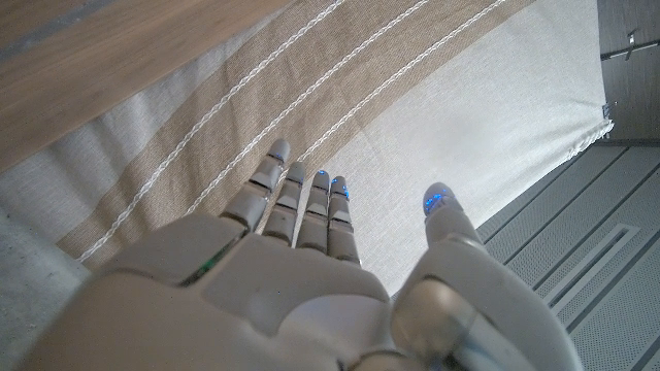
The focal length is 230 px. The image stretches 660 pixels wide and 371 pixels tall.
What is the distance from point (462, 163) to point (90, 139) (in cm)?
94.6

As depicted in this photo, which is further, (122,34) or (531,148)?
(531,148)

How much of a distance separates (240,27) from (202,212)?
15.73 inches

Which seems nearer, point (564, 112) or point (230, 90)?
point (230, 90)

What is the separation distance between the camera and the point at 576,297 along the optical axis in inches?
44.48

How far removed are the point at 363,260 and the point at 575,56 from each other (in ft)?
3.063

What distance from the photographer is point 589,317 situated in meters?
1.060

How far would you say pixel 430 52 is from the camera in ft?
2.090

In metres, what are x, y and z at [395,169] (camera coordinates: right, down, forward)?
(0.182, -0.066, 0.681)

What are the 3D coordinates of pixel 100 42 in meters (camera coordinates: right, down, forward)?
(-0.304, -0.182, 0.301)

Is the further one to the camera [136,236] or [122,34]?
[136,236]

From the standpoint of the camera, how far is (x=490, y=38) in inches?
26.52

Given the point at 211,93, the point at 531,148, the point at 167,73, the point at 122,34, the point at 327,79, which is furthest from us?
the point at 531,148

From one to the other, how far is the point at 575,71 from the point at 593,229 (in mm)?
1006

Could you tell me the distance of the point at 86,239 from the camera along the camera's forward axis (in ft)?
1.672

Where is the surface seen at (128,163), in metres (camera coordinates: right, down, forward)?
(-0.443, -0.061, 0.497)

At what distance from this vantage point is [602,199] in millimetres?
1384

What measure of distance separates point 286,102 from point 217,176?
0.238 m

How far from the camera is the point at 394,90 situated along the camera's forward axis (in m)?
0.631

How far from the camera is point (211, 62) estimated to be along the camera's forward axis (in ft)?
1.680

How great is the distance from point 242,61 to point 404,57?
41.4 cm

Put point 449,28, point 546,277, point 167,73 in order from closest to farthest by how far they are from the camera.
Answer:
point 167,73 → point 449,28 → point 546,277

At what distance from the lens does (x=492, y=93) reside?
2.332ft
